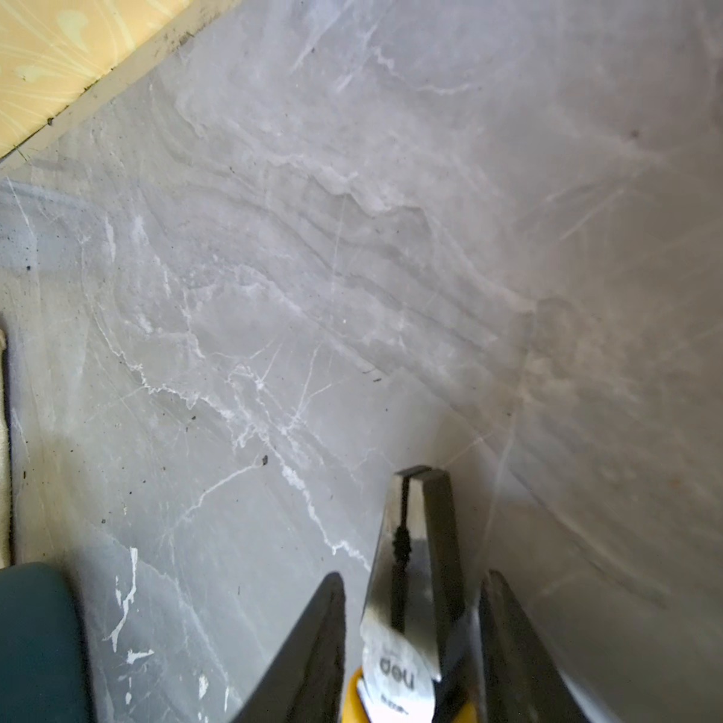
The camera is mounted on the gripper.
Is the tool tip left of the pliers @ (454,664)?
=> Yes
